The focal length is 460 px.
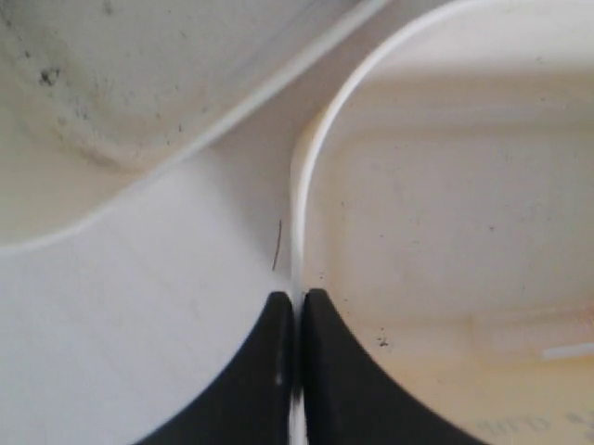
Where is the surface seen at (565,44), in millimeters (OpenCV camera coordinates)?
(146, -86, 250)

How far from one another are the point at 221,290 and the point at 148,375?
0.218ft

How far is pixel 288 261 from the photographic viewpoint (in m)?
0.267

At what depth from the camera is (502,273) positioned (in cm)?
26.8

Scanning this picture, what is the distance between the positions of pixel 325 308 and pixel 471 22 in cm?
19.9

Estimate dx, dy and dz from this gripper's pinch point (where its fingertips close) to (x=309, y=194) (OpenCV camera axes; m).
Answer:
(0.008, -0.037, 0.138)

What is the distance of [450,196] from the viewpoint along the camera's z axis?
0.857 feet

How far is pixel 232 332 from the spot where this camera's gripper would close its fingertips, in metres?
0.161

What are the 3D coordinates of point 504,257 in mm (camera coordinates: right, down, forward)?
(121, 31, 267)

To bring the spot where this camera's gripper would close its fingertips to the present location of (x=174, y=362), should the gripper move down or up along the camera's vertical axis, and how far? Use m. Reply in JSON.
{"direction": "down", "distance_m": 0.062}

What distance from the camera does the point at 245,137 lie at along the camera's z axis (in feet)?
0.843

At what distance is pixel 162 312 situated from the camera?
26.7cm

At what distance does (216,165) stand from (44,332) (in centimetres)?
13.8

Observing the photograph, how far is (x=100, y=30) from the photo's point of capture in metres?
0.245

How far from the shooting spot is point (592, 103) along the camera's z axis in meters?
0.260

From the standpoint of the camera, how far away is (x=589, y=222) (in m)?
0.269

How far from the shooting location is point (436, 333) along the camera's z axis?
267 mm

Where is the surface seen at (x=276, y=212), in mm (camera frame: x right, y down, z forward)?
(-11, 5, 263)

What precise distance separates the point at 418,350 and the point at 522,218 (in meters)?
0.097

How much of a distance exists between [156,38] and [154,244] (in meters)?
0.113

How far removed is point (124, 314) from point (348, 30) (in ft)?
0.672

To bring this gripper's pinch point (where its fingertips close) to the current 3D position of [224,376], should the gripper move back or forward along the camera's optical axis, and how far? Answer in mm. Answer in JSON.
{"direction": "back", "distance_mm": 42}
